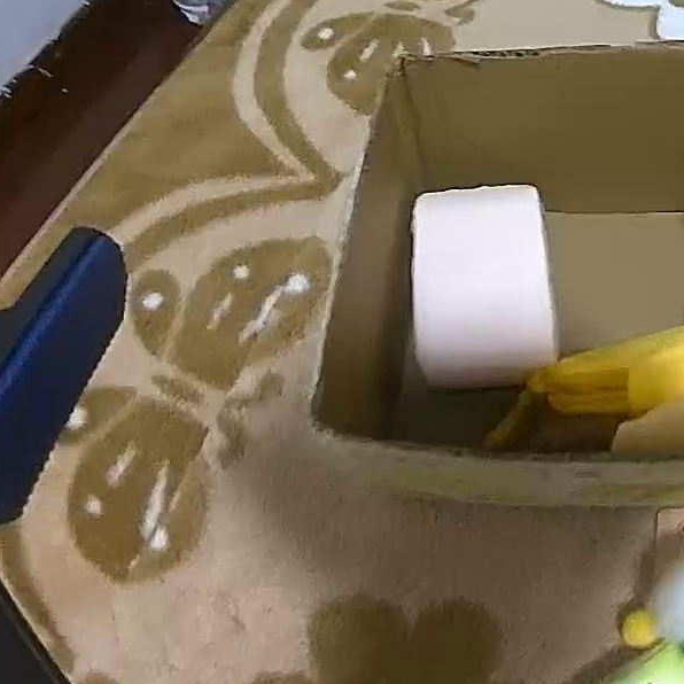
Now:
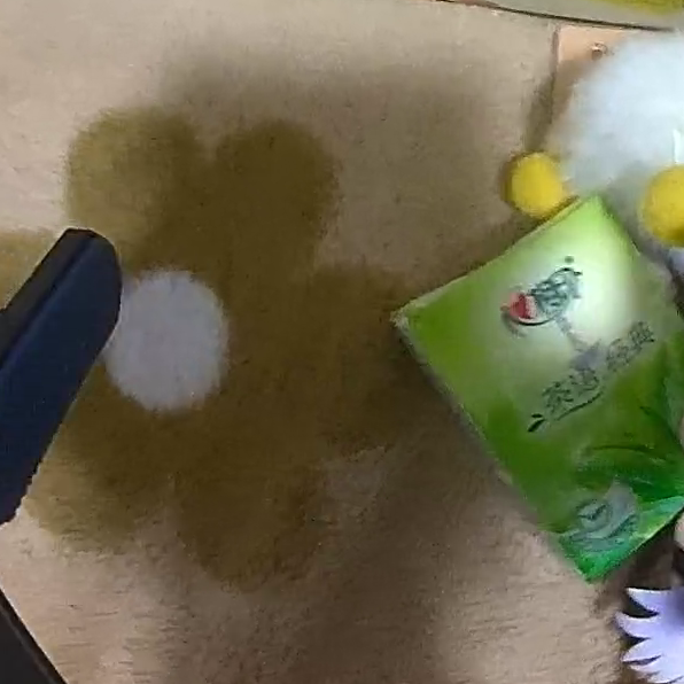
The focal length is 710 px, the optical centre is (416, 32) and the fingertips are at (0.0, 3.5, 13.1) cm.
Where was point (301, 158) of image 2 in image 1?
[474, 622]
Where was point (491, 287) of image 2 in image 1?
out of view
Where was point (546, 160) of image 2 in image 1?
[646, 615]
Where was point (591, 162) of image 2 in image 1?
[672, 625]
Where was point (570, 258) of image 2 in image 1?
[651, 683]
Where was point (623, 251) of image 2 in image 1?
out of view
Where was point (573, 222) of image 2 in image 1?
[659, 658]
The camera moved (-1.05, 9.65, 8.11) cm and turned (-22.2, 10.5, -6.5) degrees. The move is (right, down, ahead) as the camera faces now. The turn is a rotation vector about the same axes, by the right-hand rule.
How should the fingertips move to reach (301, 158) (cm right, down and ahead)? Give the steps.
Same point in image 1: (474, 622)
Lens distortion: too large to triangulate
Estimated depth: about 18.0 cm
Right of the camera = (x - centre x) * depth / focal length = (301 - 416) * 18.0 / 710 = -2.9 cm
Down from the camera = (y - centre y) * depth / focal length = (158 - 32) * 18.0 / 710 = 3.2 cm
From the fingertips = (right, down, depth) - fingertips = (-2.9, 3.2, 18.0) - (0.0, 3.5, 13.1) = (-2.9, -0.3, 4.9) cm
Between the fingers? no
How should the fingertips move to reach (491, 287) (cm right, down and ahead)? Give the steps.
Same point in image 1: out of view, so can't triangulate
Estimated depth: about 14.0 cm
Right of the camera: about 1.6 cm
Down from the camera: about 5.3 cm
From the fingertips = (right, down, depth) - fingertips = (1.6, 5.3, 14.0) - (0.0, 3.5, 13.1) = (1.6, 1.8, 0.9) cm
Between the fingers? no
